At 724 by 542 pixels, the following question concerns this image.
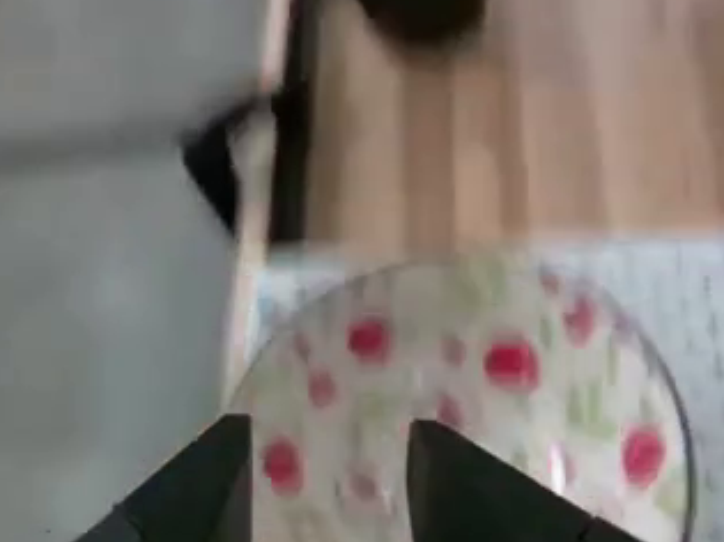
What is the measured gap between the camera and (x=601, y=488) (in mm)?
191

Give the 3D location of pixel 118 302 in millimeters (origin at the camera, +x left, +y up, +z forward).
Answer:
(447, -56, 1322)

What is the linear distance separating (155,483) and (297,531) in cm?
13.6

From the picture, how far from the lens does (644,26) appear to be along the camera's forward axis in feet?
1.72

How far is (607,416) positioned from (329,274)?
16.3cm

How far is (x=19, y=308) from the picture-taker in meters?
1.36

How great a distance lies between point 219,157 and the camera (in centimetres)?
51.2

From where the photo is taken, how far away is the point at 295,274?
336 millimetres

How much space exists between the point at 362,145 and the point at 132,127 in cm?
110.4

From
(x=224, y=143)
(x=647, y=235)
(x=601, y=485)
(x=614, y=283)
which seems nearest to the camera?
(x=601, y=485)

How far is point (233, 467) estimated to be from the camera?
0.275 feet

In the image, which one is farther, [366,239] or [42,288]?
[42,288]

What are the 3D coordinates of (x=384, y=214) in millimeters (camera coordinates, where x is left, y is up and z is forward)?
(-13, 36, 492)

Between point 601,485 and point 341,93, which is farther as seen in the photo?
point 341,93

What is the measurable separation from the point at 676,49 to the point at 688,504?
1.334ft

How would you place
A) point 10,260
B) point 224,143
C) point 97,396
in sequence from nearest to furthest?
point 224,143, point 97,396, point 10,260

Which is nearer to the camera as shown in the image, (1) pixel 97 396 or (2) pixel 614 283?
(2) pixel 614 283

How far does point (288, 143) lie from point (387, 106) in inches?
2.87

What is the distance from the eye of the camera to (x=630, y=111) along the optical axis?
0.50 meters

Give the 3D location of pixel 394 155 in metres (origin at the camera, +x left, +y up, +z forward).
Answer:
(-0.020, 0.077, 0.513)

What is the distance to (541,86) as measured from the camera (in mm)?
517

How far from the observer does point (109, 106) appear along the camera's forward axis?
1535 millimetres

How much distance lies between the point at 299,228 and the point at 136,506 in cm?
43.1
